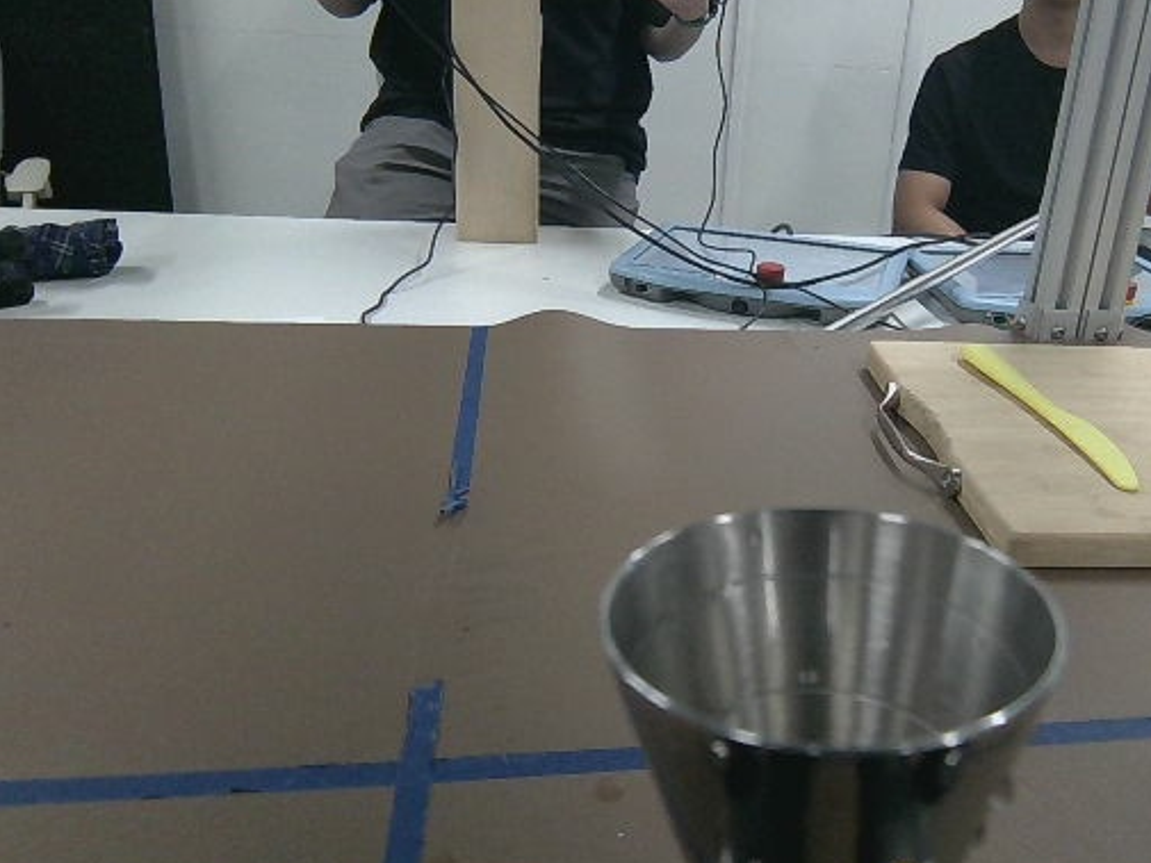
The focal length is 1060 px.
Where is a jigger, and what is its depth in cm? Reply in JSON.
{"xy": [839, 677], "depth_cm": 19.2}
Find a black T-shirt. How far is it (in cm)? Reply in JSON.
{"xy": [985, 110], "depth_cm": 181.3}
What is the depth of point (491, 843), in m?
0.293
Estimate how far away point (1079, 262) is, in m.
0.698
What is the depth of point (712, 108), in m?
2.536
